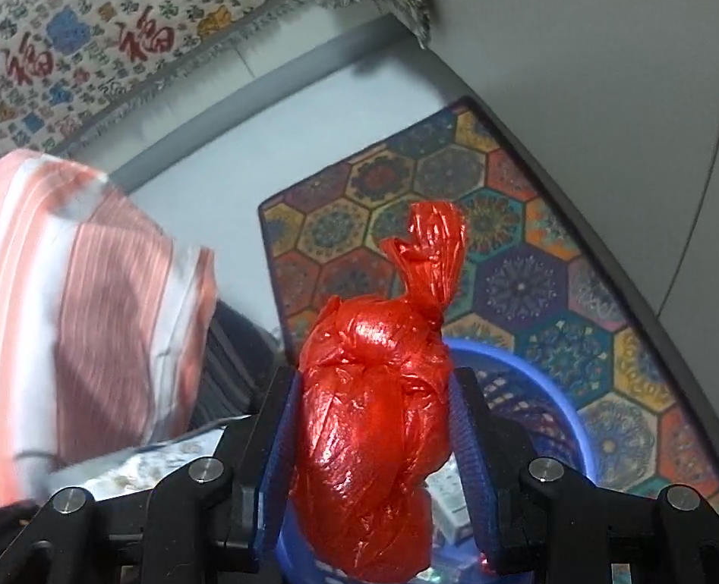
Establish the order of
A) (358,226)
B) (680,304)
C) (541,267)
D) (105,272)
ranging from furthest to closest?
1. (358,226)
2. (541,267)
3. (680,304)
4. (105,272)

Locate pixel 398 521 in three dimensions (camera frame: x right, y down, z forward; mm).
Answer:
(9, 57, 106)

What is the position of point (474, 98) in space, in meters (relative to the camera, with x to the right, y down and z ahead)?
(0.222, -0.374, 0.833)

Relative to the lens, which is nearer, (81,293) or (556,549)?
(556,549)

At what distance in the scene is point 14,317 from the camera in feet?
0.770

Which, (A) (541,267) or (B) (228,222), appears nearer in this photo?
(A) (541,267)

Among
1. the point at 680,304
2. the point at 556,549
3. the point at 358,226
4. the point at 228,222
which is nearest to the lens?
the point at 556,549

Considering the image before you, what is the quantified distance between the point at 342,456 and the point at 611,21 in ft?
1.092

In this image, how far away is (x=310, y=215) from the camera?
83.5cm

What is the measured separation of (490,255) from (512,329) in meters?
0.122

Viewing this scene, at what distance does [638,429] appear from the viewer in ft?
1.545

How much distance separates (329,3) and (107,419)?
823mm

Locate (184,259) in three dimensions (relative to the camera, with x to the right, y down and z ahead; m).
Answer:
(-0.143, -0.026, 0.365)

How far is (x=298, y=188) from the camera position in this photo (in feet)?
2.892

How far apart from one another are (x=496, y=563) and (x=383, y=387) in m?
0.056

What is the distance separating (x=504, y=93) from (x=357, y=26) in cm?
54.1

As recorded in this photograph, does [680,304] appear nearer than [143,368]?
No

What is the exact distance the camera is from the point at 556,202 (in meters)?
0.662

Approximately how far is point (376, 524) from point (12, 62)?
107.6cm

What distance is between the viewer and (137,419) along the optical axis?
0.917ft

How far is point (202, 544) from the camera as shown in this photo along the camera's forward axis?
0.064 metres

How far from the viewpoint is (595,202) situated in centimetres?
46.5

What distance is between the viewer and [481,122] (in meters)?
0.796
